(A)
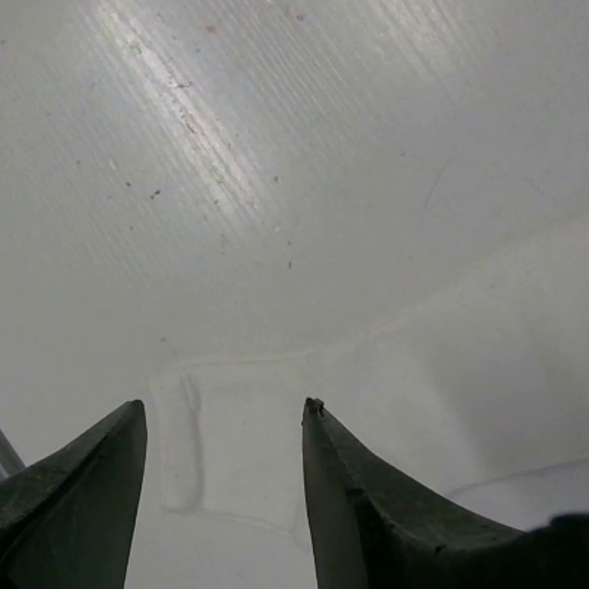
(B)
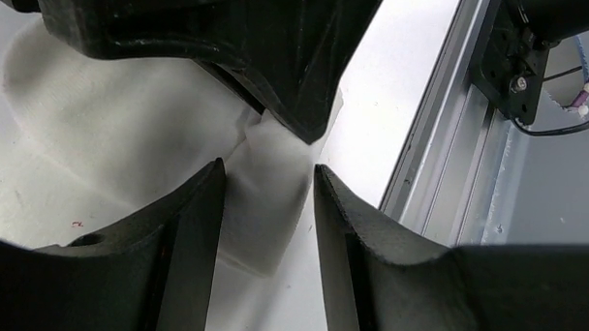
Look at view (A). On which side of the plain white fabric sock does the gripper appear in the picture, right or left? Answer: left
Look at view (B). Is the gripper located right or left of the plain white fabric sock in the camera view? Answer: right
